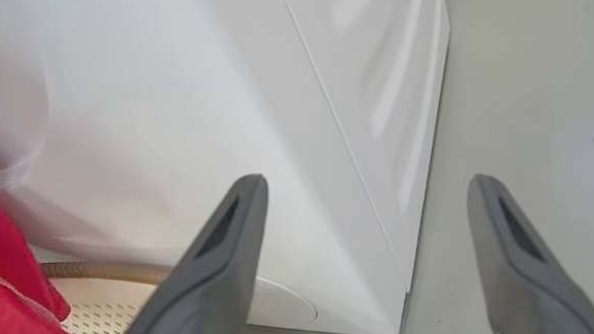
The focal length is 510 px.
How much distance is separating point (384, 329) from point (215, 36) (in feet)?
0.897

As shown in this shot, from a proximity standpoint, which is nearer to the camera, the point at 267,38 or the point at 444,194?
the point at 267,38

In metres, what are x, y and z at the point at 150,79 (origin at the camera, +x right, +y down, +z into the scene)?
(-0.063, -0.038, 0.222)

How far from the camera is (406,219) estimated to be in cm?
41.9

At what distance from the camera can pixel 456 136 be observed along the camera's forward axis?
1.739 feet

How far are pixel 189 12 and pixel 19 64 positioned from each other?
0.133 meters

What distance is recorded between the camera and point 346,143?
0.296 metres

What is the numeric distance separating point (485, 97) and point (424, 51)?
110 mm

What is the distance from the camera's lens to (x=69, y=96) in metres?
0.251

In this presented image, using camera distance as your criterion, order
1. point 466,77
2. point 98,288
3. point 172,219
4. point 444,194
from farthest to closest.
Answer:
1. point 466,77
2. point 444,194
3. point 98,288
4. point 172,219

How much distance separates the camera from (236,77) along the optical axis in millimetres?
206

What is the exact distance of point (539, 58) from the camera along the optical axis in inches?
21.97

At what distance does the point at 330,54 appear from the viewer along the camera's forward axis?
0.898 ft

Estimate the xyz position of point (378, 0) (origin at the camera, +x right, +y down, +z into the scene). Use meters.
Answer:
(0.059, -0.119, 0.350)

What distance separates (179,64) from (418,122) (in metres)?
0.304

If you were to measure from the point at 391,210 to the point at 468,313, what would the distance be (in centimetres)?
11.4

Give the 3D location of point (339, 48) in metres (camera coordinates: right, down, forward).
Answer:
(0.025, -0.067, 0.285)

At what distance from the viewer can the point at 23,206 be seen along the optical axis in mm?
372

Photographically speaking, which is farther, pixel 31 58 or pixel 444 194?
pixel 444 194

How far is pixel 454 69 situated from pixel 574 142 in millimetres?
175

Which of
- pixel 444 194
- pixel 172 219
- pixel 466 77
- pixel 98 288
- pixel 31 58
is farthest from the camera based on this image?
pixel 466 77

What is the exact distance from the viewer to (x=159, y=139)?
0.258 meters

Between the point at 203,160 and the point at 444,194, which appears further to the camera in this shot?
the point at 444,194
